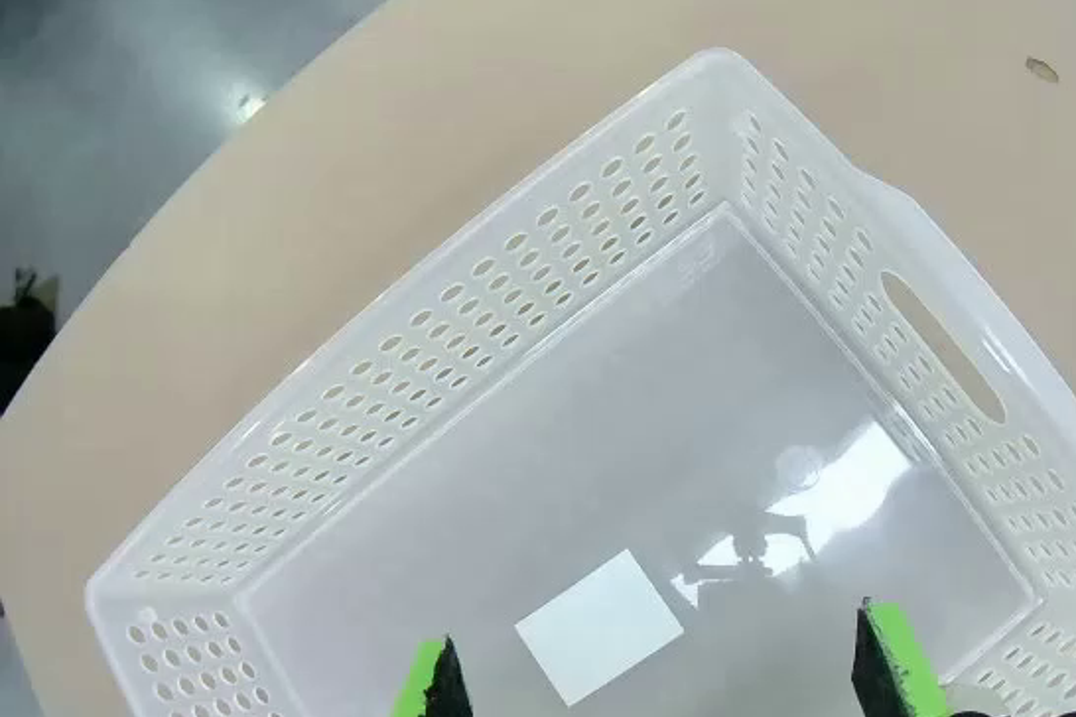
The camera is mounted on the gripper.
Query: Determine the physical width of the white label. Answer in millimetres.
Result: roughly 52 millimetres
Query: Quick one: depth of the basket in millimetres?
Result: roughly 240 millimetres
